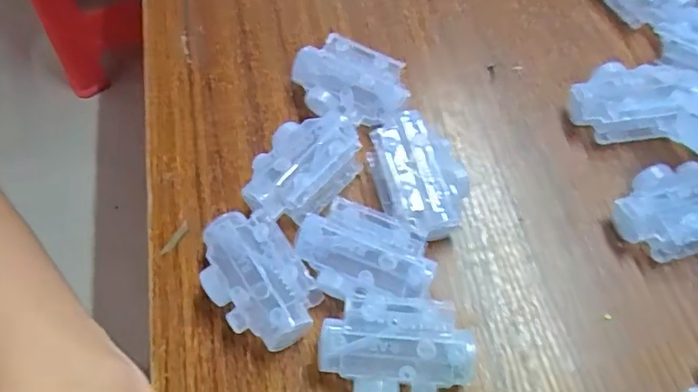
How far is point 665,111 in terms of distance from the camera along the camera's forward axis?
11.45 inches

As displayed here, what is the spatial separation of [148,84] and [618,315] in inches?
11.80

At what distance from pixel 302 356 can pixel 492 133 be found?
6.60 inches

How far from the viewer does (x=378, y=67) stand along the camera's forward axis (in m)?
0.305

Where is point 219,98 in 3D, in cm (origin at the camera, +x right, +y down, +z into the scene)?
(-8.1, -6.1, 33.3)

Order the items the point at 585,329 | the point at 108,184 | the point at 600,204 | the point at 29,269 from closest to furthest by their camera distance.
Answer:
the point at 29,269, the point at 585,329, the point at 600,204, the point at 108,184

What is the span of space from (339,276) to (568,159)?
6.08 inches

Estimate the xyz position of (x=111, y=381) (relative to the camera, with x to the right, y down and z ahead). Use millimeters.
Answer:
(-87, 68, 194)

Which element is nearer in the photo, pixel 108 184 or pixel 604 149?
pixel 604 149

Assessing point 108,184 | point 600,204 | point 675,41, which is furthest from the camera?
point 108,184

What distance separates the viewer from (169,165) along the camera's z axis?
312 mm

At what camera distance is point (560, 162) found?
307 mm

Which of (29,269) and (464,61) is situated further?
(464,61)

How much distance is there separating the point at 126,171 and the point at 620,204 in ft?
3.243

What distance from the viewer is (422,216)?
0.265 m

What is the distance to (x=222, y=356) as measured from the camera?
26.0cm

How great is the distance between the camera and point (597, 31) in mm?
357

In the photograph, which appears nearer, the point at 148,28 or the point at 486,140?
the point at 486,140

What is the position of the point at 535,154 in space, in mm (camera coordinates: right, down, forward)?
(109, -25, 310)

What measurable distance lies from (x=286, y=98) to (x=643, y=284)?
22.9cm

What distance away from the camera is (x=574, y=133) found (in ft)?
1.035

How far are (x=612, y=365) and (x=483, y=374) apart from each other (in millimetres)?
62

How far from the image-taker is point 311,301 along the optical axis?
266 millimetres
